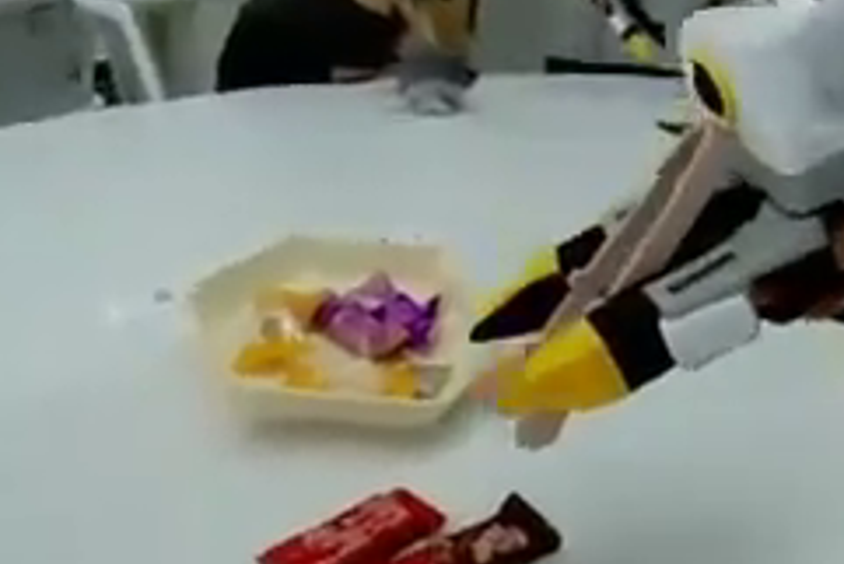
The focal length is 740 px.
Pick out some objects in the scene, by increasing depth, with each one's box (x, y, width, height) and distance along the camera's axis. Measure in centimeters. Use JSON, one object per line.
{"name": "yellow candy wrapper", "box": [231, 340, 67, 38], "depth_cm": 42.7}
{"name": "yellow candy wrapper", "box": [256, 287, 70, 46], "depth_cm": 46.4}
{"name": "beige tray", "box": [189, 235, 298, 196], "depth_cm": 46.6}
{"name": "purple candy wrapper", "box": [312, 273, 129, 88], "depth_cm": 47.7}

